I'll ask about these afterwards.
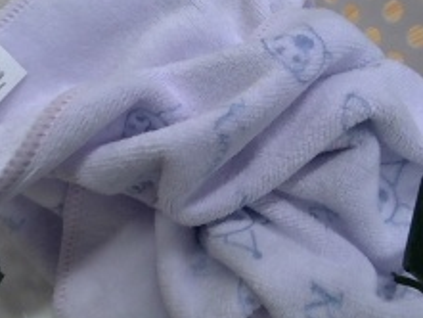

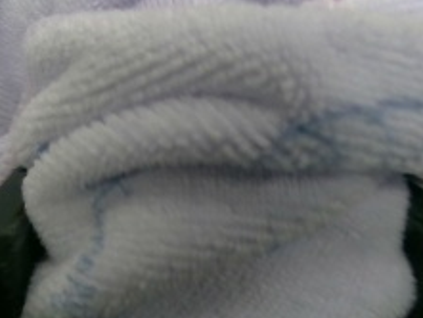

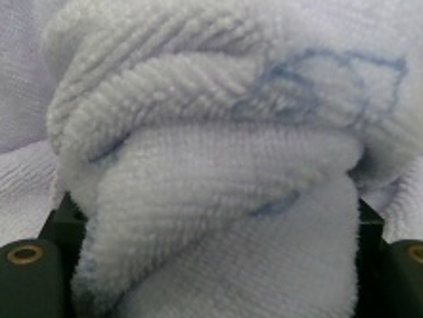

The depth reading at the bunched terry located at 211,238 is 2.7 in.
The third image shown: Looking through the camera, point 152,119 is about 2.7 in away.
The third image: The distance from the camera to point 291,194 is 2.8 in.
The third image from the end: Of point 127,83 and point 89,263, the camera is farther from point 89,263.
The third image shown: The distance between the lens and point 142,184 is 2.6 in.
